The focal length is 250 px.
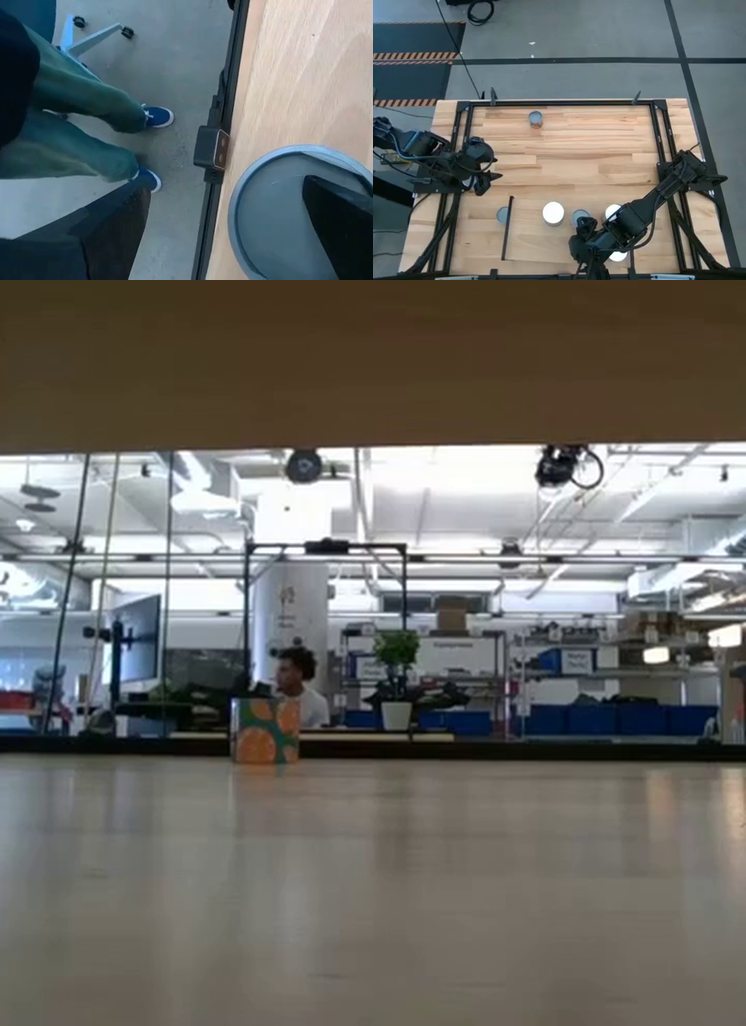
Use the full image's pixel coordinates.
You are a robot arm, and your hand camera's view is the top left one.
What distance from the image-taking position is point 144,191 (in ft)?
0.32

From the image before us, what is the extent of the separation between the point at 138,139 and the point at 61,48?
0.67 metres

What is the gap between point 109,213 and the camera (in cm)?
7.3

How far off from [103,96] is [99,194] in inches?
22.52

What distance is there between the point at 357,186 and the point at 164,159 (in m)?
1.20

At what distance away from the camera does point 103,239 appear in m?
0.07

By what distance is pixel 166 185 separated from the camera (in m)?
1.25

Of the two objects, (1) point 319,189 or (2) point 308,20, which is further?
(2) point 308,20

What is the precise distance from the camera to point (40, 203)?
1452mm

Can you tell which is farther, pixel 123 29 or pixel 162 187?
pixel 123 29

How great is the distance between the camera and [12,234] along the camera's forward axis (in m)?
1.48

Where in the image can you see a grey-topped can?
(287, 210)

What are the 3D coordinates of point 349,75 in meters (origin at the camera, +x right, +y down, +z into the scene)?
(0.103, -0.041, 0.150)

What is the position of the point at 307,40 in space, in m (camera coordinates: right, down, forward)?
(0.082, -0.068, 0.164)

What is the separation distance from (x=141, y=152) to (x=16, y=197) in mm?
808

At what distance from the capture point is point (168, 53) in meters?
1.41

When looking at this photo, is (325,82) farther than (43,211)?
No

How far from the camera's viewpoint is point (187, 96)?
131.5 cm
